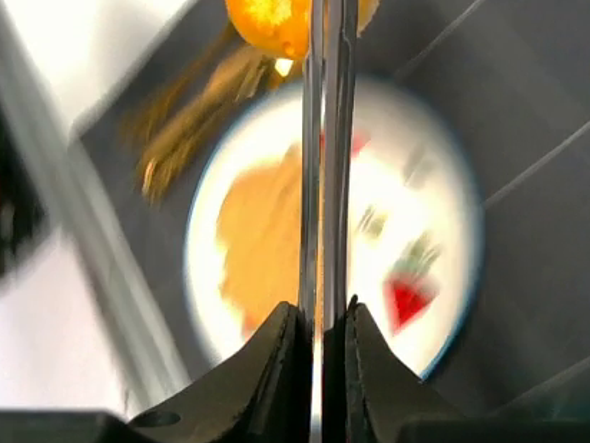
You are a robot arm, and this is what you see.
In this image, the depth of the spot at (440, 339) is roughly 12 in.
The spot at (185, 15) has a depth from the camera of 18 in.
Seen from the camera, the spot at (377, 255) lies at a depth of 13 in.
